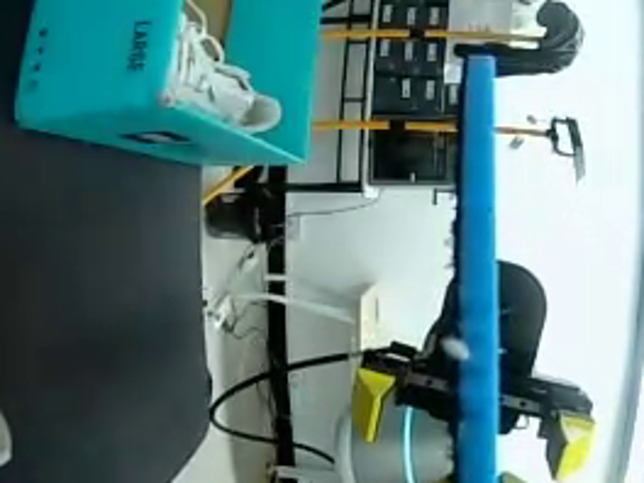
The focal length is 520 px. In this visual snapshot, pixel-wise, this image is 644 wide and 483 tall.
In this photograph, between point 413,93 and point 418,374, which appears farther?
point 413,93

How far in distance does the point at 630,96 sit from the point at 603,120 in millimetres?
283

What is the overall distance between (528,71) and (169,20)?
242.7 cm

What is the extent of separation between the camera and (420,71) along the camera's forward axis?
2.687 m

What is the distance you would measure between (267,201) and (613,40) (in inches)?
97.77

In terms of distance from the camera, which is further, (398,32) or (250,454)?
(250,454)

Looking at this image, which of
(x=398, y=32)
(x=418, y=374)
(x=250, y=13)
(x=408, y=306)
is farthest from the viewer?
(x=408, y=306)

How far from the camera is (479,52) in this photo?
2.427 m

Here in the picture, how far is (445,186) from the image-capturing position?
9.064 ft

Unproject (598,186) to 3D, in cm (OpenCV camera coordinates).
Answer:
(173.5, -38.3, 291.9)

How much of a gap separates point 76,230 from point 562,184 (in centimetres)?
306.1

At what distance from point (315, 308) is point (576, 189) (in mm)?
1779

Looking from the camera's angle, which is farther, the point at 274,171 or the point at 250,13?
the point at 274,171

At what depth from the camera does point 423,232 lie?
123.96 inches

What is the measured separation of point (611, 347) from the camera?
2.931 meters

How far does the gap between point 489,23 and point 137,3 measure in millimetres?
2675

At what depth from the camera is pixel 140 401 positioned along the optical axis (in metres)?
0.558

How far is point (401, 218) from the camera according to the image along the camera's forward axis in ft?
10.406

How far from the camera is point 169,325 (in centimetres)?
64.6

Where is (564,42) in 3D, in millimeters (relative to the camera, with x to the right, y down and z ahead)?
(1127, -1021, 2205)

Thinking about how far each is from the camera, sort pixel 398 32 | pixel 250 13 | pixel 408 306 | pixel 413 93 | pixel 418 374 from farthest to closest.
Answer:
1. pixel 408 306
2. pixel 413 93
3. pixel 398 32
4. pixel 250 13
5. pixel 418 374

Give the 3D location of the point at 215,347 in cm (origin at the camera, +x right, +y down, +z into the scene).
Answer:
(-57.0, 52.6, 260.2)

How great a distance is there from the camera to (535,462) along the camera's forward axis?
302.8 centimetres
